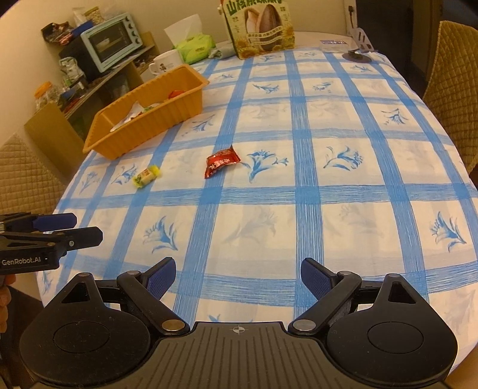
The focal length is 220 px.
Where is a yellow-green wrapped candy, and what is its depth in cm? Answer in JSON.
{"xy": [146, 175], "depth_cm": 32.6}
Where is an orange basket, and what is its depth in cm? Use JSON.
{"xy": [155, 119], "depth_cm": 37.6}
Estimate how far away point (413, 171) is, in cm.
23.1
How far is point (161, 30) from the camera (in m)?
1.068
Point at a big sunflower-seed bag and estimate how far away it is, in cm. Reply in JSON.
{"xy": [260, 28], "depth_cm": 49.3}
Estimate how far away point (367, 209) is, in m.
0.222
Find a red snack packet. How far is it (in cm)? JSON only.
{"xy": [221, 161], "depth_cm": 29.7}
